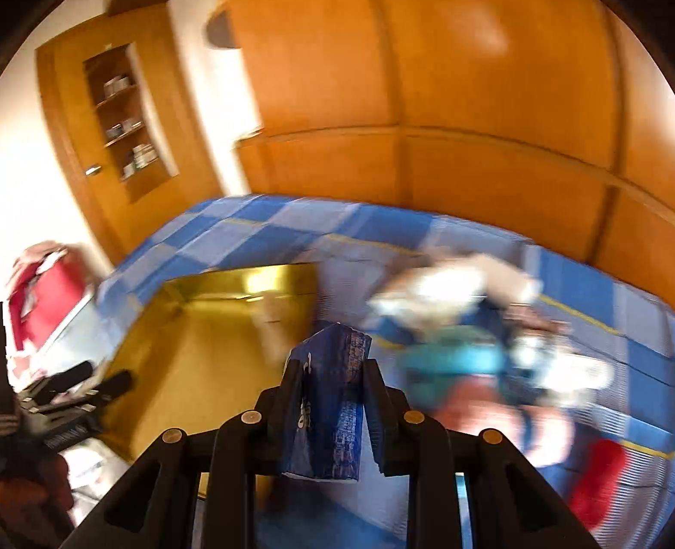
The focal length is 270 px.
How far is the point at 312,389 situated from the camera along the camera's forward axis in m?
0.103

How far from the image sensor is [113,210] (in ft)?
3.874

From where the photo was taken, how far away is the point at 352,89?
1.304 ft

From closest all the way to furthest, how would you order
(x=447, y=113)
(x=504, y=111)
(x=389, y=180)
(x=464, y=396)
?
(x=464, y=396) → (x=504, y=111) → (x=447, y=113) → (x=389, y=180)

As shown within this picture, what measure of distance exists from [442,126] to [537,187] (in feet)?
0.588

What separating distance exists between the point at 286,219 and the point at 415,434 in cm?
52.1

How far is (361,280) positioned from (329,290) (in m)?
0.044

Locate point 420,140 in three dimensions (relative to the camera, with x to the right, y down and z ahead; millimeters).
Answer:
(140, -230, 395)

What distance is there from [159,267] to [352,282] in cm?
45.9

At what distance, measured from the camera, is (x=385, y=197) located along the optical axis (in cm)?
51.2

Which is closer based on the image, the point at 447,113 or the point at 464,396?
the point at 464,396

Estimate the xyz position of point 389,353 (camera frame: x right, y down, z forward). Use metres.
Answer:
(0.052, 0.077, 0.251)

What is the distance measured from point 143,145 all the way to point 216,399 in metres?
2.614

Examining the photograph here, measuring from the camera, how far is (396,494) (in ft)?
0.486

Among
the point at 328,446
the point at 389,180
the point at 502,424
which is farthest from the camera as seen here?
the point at 389,180

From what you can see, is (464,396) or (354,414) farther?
(464,396)

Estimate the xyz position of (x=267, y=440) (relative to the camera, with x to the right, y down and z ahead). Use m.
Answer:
(-0.021, 0.049, 0.066)

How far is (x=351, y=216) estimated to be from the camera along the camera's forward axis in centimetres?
49.0

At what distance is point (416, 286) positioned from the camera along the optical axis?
0.816 feet

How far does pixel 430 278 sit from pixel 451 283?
0.070 ft

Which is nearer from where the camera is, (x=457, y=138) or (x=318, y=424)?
(x=318, y=424)

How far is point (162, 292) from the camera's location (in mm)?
362

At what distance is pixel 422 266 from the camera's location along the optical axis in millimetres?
348
